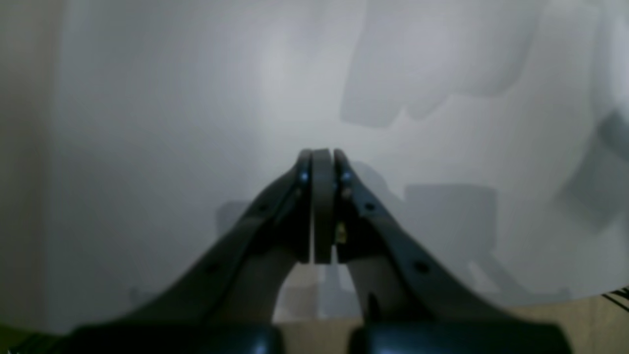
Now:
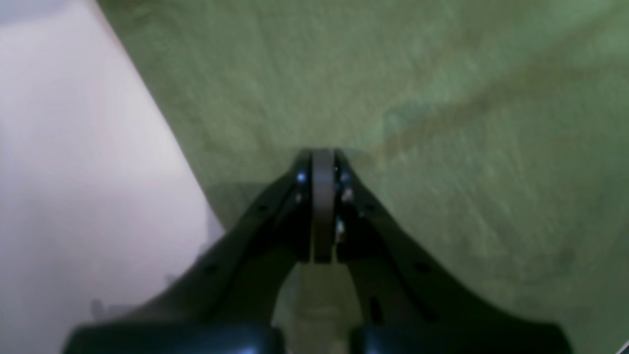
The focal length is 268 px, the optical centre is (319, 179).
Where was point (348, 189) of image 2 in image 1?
on the gripper
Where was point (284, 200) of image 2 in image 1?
on the gripper
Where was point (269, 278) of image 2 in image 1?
on the gripper
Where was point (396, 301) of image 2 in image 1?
on the gripper
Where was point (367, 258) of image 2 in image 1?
on the gripper
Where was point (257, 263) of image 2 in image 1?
on the gripper
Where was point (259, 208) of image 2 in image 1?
on the gripper
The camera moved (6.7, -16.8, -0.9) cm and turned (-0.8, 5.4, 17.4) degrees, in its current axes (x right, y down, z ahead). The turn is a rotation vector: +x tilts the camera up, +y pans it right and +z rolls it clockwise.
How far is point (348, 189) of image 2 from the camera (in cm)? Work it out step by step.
In image 1: it moves with the camera, so can't triangulate
Depth ≈ 9.3 cm
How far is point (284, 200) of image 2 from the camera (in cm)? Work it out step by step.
In image 1: it moves with the camera, so can't triangulate
Depth ≈ 8.9 cm
